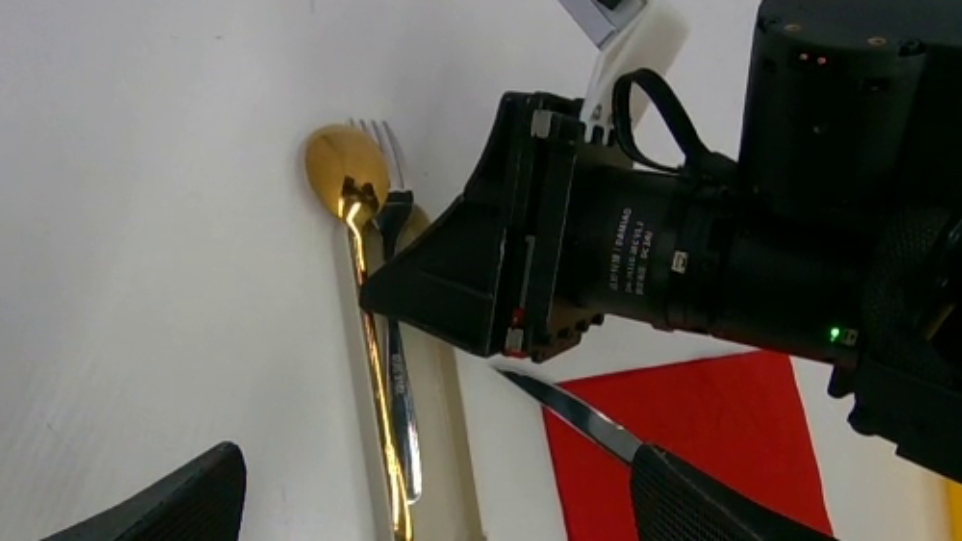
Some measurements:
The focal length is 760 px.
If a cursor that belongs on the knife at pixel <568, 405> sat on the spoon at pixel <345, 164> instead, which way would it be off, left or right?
Left.
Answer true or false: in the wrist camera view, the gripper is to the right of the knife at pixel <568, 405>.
False.
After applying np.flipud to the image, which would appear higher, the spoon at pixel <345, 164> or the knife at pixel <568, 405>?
The knife.
